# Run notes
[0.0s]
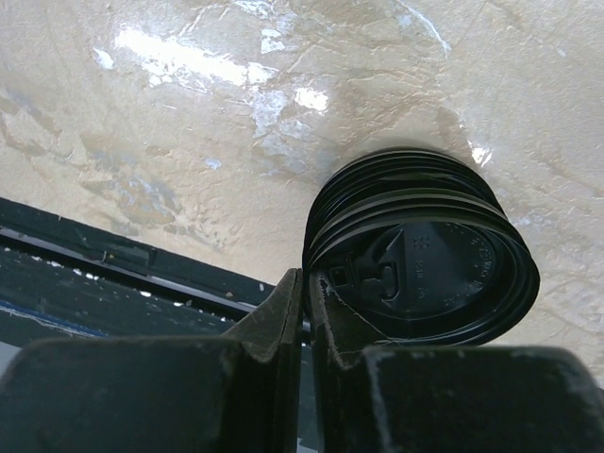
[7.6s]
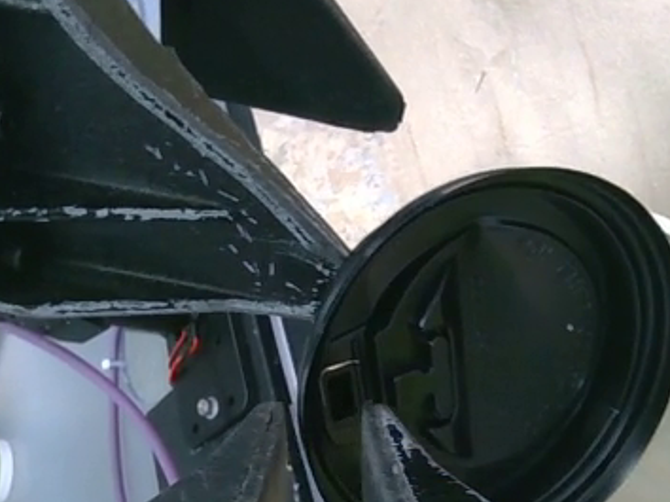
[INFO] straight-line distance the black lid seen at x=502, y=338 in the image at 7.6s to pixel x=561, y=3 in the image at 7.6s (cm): 21.5
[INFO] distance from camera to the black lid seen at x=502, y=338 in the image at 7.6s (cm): 15.6
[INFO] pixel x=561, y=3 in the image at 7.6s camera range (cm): 32.3
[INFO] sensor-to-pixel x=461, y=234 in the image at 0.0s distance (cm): 14.7
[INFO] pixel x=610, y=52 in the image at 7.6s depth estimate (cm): 30.0
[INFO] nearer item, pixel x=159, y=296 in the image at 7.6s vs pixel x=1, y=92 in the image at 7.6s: pixel x=1, y=92 in the image at 7.6s
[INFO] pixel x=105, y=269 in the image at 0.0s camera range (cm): 26.2
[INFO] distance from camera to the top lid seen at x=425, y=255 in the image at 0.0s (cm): 15.3
